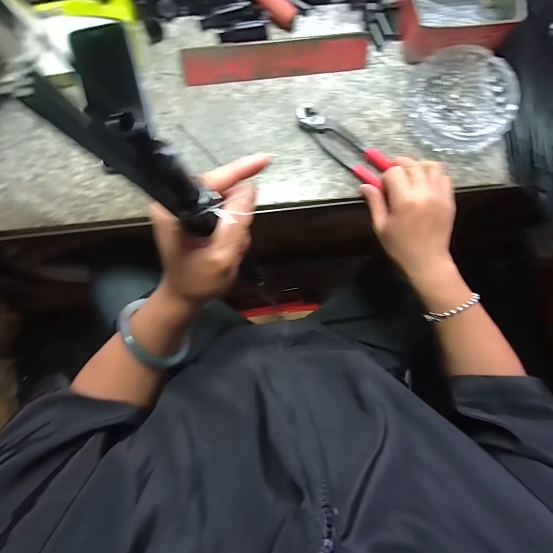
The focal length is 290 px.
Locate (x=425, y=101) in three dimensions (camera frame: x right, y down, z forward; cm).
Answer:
(18.5, -21.6, 35.6)

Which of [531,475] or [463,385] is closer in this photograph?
[531,475]

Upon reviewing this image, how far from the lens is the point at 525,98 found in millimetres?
376

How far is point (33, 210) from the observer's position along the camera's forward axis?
35.0cm

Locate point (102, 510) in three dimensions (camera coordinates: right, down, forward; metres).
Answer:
(-0.103, 0.139, 0.171)

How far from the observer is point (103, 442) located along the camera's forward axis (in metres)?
0.234

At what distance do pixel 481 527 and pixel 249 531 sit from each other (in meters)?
0.150

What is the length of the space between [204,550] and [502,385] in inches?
12.04

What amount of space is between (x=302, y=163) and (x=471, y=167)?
0.212 meters

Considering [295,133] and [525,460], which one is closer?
[525,460]

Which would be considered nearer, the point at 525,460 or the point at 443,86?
the point at 525,460

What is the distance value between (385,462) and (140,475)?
0.591ft

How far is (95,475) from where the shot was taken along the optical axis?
0.621ft

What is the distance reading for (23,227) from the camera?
0.350 m

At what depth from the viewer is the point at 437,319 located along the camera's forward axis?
32.0cm

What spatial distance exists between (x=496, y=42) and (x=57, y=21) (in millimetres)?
533

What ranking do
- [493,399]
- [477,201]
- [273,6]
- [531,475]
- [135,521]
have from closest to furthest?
[135,521]
[531,475]
[493,399]
[273,6]
[477,201]

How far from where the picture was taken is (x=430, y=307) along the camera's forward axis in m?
0.316

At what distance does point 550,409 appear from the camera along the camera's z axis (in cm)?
28.0

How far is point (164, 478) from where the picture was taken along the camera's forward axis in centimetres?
19.2

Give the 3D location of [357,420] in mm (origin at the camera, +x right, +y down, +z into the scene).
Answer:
(72, 129, 258)

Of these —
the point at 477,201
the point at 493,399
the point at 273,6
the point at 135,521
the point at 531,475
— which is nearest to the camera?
the point at 135,521

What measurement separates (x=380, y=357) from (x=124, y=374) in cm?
37.8
